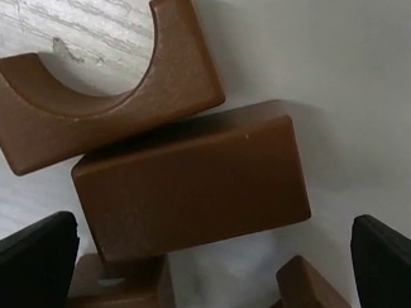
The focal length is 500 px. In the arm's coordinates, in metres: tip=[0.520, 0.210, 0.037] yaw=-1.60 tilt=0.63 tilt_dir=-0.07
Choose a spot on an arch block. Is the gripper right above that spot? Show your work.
Arch block: at (107, 123)
Going straight down, the gripper lands at: (212, 223)
Gap right in the image ≈ -0.025 m
Gap up in the image ≈ 0.033 m
Image right, in the arm's axes = (cos(yaw), sin(yaw)) = (cos(-1.60), sin(-1.60)) = (-0.029, -1.000)
Image up, in the arm's axes = (-sin(yaw), cos(yaw)) = (1.000, -0.029)
Move = gap right × image right + gap up × image up = -0.025 × (-0.029, -1.000) + 0.033 × (1.000, -0.029) = (0.034, 0.024) m
Target = tip + move = (0.520, 0.210) + (0.034, 0.024) = (0.554, 0.234) m
Length of the move = √(0.034² + 0.024²) = 0.042 m
Lined up (within 0.02 m)? 0.042 ≥ 0.02, so no
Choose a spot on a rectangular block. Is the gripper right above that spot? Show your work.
Rectangular block: at (192, 183)
Going straight down, the gripper lands at: (212, 223)
Gap right in the image ≈ -0.004 m
Gap up in the image ≈ 0.017 m
Image right, in the arm's axes = (cos(yaw), sin(yaw)) = (cos(-1.60), sin(-1.60)) = (-0.029, -1.000)
Image up, in the arm's axes = (-sin(yaw), cos(yaw)) = (1.000, -0.029)
Move = gap right × image right + gap up × image up = -0.004 × (-0.029, -1.000) + 0.017 × (1.000, -0.029) = (0.017, 0.004) m
Target = tip + move = (0.520, 0.210) + (0.017, 0.004) = (0.537, 0.214) m
Length of the move = √(0.017² + 0.004²) = 0.017 m
Lined up (within 0.02 m)? 0.017 < 0.02, so yes
